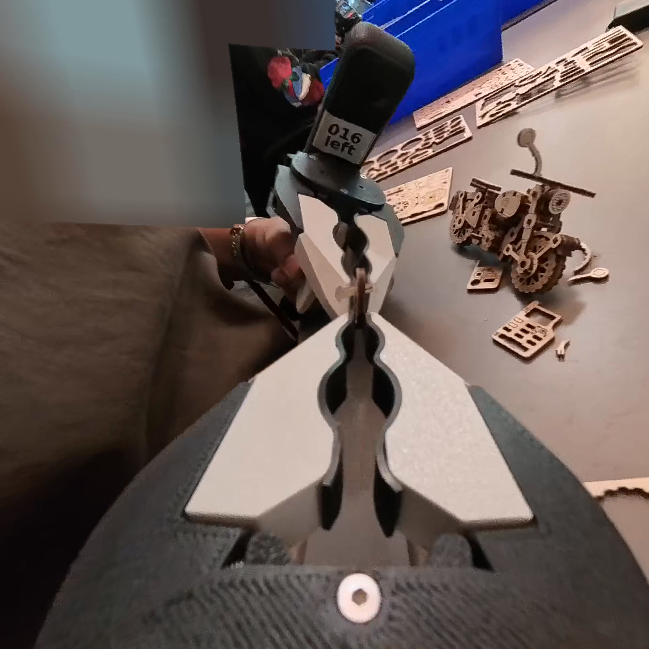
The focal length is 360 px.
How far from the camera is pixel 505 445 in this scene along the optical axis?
0.072 meters

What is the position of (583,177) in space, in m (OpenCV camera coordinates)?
(0.209, -0.116, 0.277)

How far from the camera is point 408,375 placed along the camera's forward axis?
0.313ft

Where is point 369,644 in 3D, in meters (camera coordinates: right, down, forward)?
(0.006, 0.040, 0.043)

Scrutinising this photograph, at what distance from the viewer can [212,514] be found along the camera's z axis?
6.5 cm

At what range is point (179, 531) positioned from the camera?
0.062m

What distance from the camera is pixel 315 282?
0.203m

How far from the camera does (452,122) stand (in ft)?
1.626

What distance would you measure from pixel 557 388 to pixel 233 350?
0.224m

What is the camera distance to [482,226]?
250 mm

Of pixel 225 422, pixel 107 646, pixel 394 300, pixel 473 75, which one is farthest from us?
pixel 473 75

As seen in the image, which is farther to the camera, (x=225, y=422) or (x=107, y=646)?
(x=225, y=422)

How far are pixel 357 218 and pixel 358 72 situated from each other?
0.084 meters

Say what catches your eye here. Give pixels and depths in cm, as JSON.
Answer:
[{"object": "peg", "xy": [341, 292], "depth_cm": 18.9}, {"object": "part-built wooden motorcycle-like model", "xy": [519, 223], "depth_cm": 23.3}, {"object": "blue bin", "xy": [444, 35], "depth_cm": 55.2}]

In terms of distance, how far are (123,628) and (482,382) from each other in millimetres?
188

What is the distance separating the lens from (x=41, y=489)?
16.0 cm

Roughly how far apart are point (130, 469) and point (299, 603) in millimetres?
183

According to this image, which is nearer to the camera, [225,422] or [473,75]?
[225,422]
